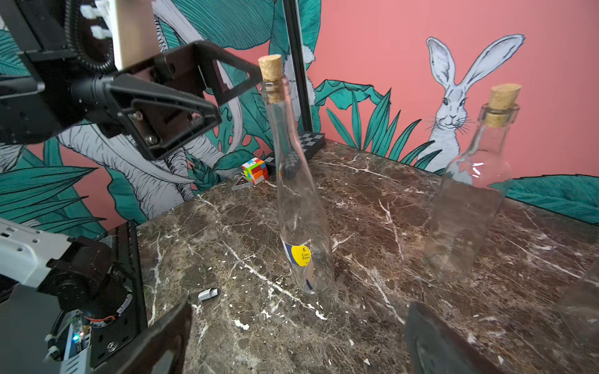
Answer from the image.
Input: In order to align with the bottle at pixel 477,177, should the arm translate left or right?
(a) left
(b) right
Output: (b) right
Input: How far should the end effector advance along its axis to be level with the label?
(a) 7 centimeters
(b) 15 centimeters
Output: (b) 15 centimeters
Input: Along the tool's pointing axis, how far past the tip is the bottle at pixel 477,177?
(a) 10 centimeters
(b) 16 centimeters
Output: (b) 16 centimeters
